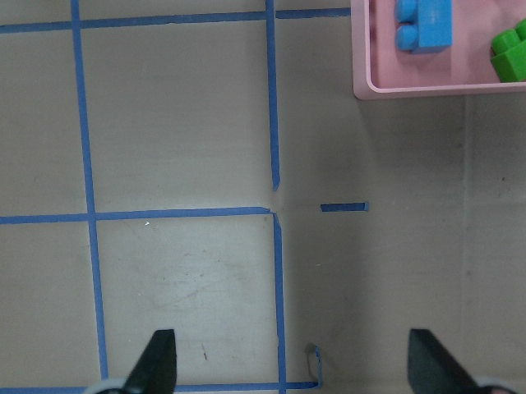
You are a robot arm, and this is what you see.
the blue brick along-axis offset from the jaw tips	12 inches.
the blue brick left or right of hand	Right.
